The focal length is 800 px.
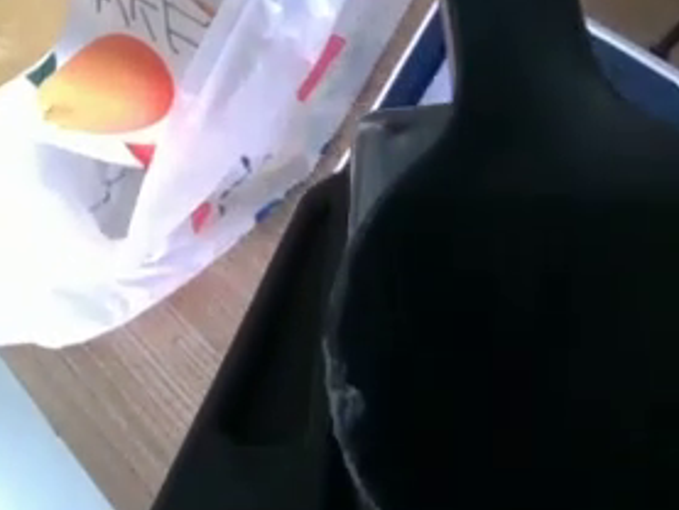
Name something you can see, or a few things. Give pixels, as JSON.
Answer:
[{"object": "scanner", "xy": [672, 79]}]

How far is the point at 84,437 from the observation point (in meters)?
0.36

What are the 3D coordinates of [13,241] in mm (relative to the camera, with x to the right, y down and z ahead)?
(-123, -5, 316)

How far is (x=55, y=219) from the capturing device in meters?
0.31

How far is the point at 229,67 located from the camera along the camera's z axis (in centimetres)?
27.3

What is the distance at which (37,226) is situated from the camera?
1.017 feet

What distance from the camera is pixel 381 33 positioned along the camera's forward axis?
307mm

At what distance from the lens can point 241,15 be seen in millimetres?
273

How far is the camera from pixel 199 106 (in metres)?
0.27

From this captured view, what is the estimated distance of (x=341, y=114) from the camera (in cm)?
31.9

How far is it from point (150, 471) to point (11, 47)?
0.18m

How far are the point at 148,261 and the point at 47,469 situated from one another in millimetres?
1194

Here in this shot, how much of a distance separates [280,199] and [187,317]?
0.06m

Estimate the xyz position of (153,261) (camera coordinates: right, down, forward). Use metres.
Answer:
(-0.073, 0.002, 0.324)
